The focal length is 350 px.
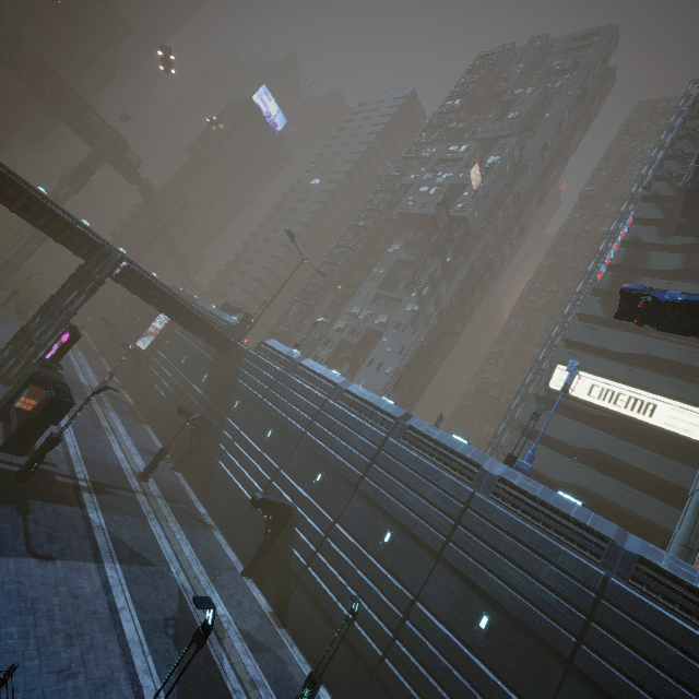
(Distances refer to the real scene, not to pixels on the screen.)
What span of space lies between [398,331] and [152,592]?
3549cm

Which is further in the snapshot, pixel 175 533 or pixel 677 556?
pixel 175 533

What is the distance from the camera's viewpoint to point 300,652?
18.4 metres

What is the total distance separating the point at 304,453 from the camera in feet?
81.8

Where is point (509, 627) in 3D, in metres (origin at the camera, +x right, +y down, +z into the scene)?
(6.93, 12.04, 15.13)

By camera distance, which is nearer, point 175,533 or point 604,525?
point 604,525

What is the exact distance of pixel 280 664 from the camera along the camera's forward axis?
16641 millimetres

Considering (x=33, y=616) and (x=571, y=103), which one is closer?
(x=33, y=616)

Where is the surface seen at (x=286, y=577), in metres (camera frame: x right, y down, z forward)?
(-3.77, 13.65, 20.95)

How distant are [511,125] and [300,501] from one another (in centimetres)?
6025

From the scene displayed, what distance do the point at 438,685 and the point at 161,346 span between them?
138 feet

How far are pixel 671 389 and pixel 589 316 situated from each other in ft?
28.5

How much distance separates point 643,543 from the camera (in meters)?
15.0

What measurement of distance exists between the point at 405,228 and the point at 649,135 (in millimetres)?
61264

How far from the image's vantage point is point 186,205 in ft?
228

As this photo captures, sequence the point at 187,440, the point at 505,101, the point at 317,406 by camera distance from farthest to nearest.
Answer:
the point at 505,101 > the point at 187,440 > the point at 317,406

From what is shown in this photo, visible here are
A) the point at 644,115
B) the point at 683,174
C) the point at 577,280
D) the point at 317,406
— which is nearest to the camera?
the point at 317,406

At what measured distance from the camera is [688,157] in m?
35.6

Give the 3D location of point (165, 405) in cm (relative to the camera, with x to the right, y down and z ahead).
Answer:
(-1894, 579, 3597)

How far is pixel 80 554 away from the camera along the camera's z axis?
1511 centimetres

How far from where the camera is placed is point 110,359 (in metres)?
48.5

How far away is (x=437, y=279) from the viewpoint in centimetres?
4631

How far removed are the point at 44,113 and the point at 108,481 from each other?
3096 inches
